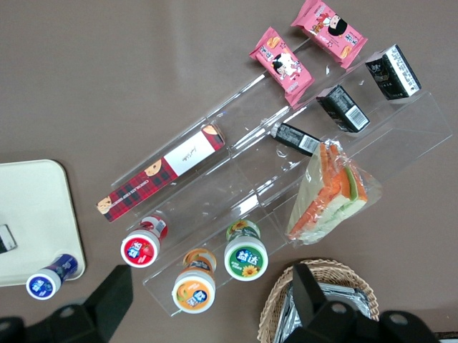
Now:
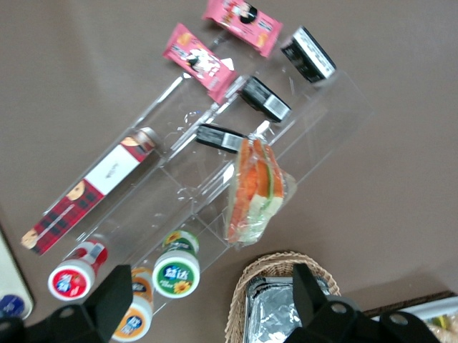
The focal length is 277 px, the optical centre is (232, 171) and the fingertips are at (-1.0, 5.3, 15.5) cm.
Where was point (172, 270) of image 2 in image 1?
[245, 254]
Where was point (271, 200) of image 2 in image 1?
[353, 203]
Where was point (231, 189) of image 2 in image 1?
[304, 187]
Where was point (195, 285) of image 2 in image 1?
[262, 272]
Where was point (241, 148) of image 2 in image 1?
[319, 151]
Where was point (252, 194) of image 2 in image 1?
[335, 194]
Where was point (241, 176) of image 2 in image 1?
[325, 176]
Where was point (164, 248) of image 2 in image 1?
[231, 233]
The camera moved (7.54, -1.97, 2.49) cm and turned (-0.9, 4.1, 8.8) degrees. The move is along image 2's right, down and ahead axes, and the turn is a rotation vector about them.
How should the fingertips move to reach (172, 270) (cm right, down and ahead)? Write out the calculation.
Same point in image 1: (245, 254)
Lens distortion: small
With the camera's turn undone = (245, 254) rotated by (0.9, -4.1, -8.8) degrees = (237, 248)
Shift in x = 237 - 172 = 65 px
Pixels from centre = 237 - 232 = 5 px
Depth = (focal length * move right - pixels from centre * move ahead) / shift = (277 * 7.54 - 5 * 2.49) / 65 = (2088.58 - 12.45) / 65 = 2076.13 / 65 = 31.9 cm
Right of the camera = (x - centre x) * depth / focal length = (172 - 232) * 31.9 / 277 = -6.9 cm
Down from the camera = (y - centre y) * depth / focal length = (270 - 171) * 31.9 / 277 = 11.4 cm
Offset = (right, down, depth) - fingertips = (-6.9, 11.4, 31.9) - (-1.0, 5.3, 15.5) = (-5.9, 6.1, 16.4) cm
Between the fingers? no
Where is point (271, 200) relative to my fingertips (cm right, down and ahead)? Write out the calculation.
Same point in image 1: (353, 203)
Lens distortion: small
With the camera's turn undone = (353, 203) rotated by (0.9, -4.1, -8.8) degrees = (333, 181)
Shift in x = 333 - 271 = 62 px
Pixels from centre = 333 - 232 = 101 px
Depth = (focal length * move right - pixels from centre * move ahead) / shift = (277 * 7.54 - 101 * 2.49) / 62 = (2088.58 - 251.49) / 62 = 1837.09 / 62 = 29.6 cm
Right of the camera = (x - centre x) * depth / focal length = (271 - 232) * 29.6 / 277 = 4.2 cm
Down from the camera = (y - centre y) * depth / focal length = (200 - 171) * 29.6 / 277 = 3.1 cm
Offset = (right, down, depth) - fingertips = (4.2, 3.1, 29.6) - (-1.0, 5.3, 15.5) = (5.2, -2.2, 14.1) cm
Between the fingers? no
